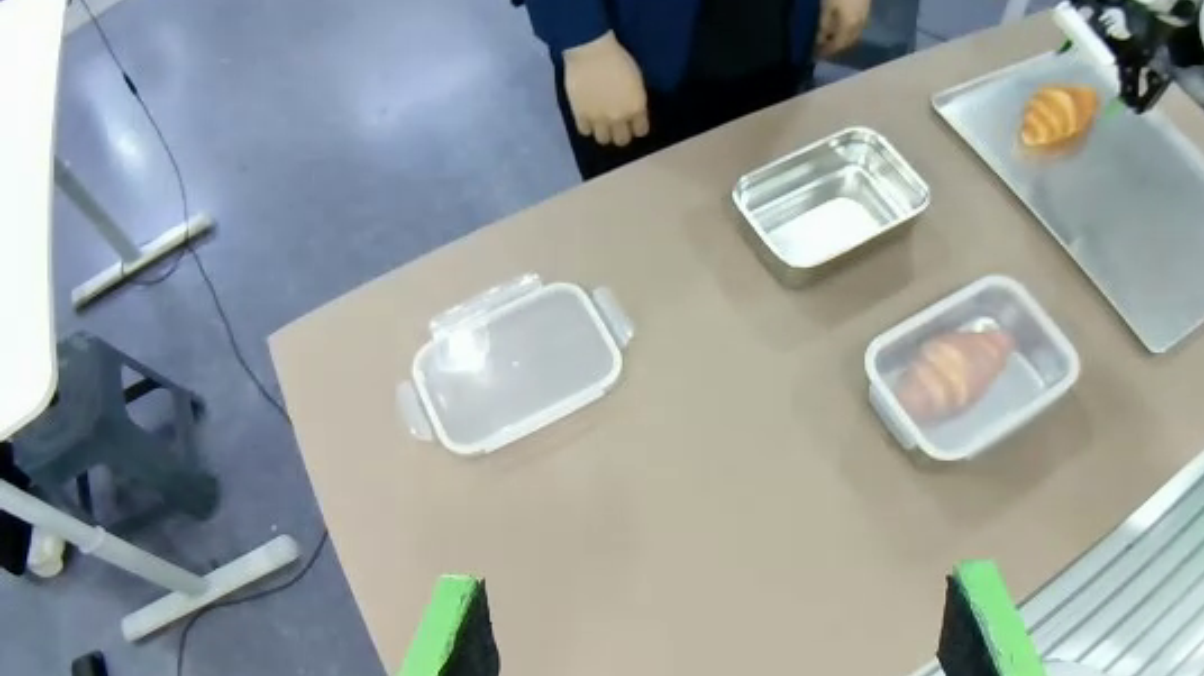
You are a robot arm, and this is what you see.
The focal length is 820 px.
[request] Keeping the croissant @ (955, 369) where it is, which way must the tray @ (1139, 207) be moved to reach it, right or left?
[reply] Left.
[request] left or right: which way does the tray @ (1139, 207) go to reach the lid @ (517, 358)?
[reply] Left.
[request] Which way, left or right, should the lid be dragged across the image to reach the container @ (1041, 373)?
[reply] Right.
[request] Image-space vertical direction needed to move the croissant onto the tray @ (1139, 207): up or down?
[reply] Up.
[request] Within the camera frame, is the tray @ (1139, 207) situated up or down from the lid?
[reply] Up.
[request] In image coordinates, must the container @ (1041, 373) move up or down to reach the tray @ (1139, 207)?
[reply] Up.
